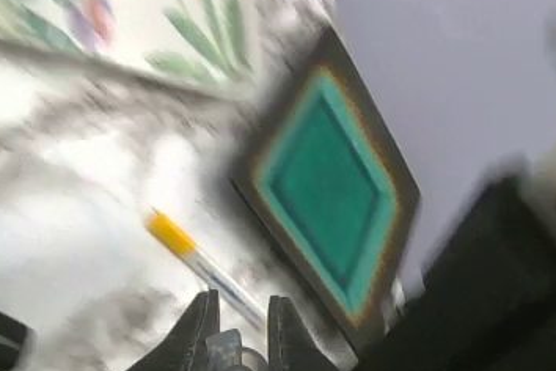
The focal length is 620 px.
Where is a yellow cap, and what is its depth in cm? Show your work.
Pixel: (164, 228)
Endpoints: (152, 216), (190, 253)
Span in pixels = √((190 - 152)² + (253 - 216)²) = 53 px
Actual span ≈ 3.3 cm
Distance from the camera = focal length · actual span / span in pixels = 620 · 3.3 / 53 = 38.6 cm
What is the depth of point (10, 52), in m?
0.308
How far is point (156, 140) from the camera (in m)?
0.378
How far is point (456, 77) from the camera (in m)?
0.582
